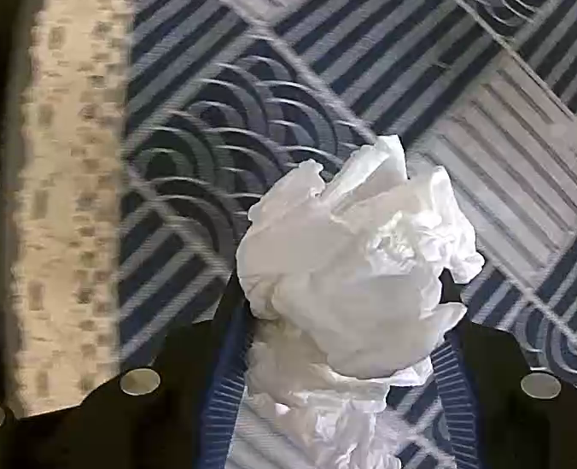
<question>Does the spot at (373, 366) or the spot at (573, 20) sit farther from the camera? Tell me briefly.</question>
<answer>the spot at (573, 20)</answer>
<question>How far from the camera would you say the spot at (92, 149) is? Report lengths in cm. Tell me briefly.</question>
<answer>Depth: 17.8 cm.</answer>
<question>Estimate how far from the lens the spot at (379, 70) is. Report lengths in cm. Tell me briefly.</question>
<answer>Maybe 19.2 cm.</answer>
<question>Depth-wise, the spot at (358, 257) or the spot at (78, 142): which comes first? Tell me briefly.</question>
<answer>The closer one is the spot at (358, 257).</answer>
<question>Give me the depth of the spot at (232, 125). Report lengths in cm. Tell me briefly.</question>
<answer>Its depth is about 18.5 cm.</answer>
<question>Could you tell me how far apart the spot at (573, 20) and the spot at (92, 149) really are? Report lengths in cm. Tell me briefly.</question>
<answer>They're about 21.5 cm apart.</answer>
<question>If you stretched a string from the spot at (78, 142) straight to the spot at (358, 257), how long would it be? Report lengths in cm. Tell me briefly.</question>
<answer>12.3 cm or so.</answer>
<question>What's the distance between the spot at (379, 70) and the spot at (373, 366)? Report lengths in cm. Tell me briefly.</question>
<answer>That's roughly 13.6 cm.</answer>
